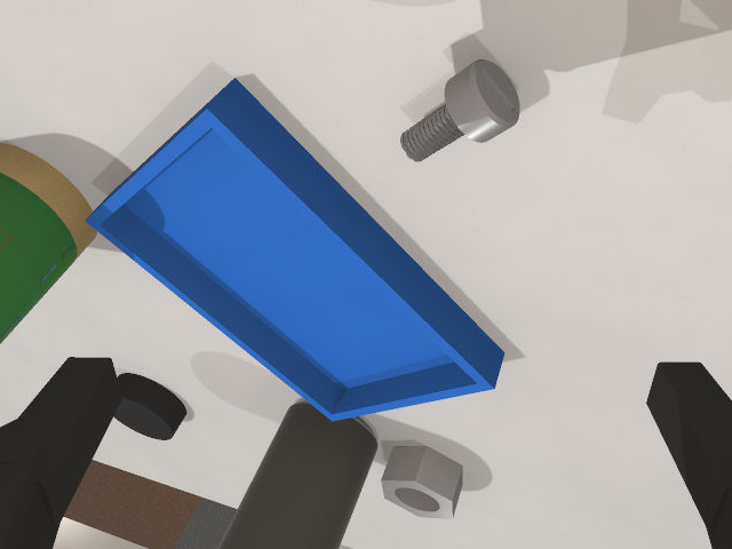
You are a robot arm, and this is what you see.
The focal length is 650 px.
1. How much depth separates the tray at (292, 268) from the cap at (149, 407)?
roughly 13.3 centimetres
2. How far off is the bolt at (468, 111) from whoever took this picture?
roughly 16.1 centimetres
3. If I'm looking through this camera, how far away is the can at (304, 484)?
roughly 31.0 centimetres
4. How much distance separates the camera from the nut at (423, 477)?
roughly 33.0 centimetres
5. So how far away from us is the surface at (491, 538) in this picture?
roughly 39.8 centimetres
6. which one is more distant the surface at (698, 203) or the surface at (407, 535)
the surface at (407, 535)
